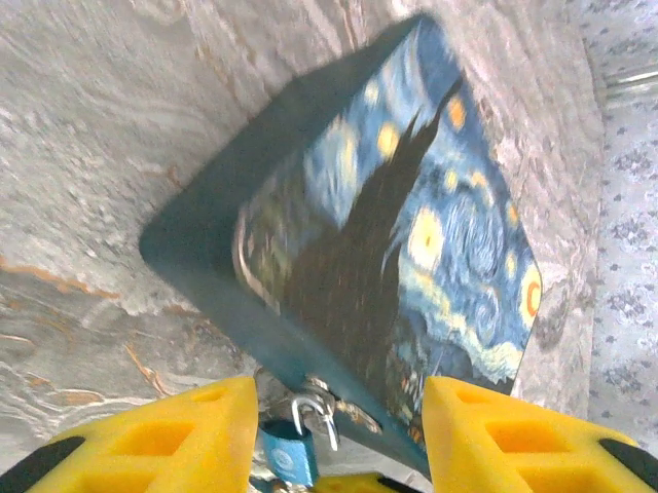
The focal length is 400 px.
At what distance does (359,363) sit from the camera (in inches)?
4.94

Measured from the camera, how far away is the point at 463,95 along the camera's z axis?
0.550 ft

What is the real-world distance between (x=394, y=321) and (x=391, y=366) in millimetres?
15

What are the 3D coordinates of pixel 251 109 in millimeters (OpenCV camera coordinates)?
(-38, -63, 183)

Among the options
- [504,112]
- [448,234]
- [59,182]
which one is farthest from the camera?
[504,112]

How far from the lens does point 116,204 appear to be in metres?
0.144

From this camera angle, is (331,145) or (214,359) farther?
(214,359)

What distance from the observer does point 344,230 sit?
0.400 feet

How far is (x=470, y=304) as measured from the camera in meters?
0.174

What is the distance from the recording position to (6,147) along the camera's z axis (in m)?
0.123

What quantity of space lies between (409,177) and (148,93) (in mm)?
103

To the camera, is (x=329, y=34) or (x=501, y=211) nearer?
(x=501, y=211)

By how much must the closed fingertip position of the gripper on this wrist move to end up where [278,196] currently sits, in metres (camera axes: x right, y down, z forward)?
(-0.016, -0.048, 0.013)

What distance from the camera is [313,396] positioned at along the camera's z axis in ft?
0.509

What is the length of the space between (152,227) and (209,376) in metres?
0.068

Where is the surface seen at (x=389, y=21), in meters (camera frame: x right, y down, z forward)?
(0.035, -0.143, 0.253)

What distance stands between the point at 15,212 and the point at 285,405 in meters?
0.139

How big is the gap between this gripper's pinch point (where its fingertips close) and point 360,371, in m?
0.034

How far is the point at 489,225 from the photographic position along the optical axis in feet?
0.608

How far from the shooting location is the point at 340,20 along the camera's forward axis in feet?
0.729

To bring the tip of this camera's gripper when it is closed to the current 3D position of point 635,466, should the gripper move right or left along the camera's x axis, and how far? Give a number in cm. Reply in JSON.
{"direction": "right", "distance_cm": 4.1}

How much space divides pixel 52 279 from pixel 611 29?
728 millimetres

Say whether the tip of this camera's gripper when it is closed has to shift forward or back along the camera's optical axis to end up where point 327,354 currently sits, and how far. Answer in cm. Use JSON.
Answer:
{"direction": "forward", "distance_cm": 2.6}

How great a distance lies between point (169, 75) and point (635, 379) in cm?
74.2

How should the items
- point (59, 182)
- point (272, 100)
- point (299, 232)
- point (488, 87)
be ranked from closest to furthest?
point (299, 232) < point (59, 182) < point (272, 100) < point (488, 87)

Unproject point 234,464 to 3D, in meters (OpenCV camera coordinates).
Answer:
(-0.019, 0.041, 0.076)

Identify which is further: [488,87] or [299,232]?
[488,87]
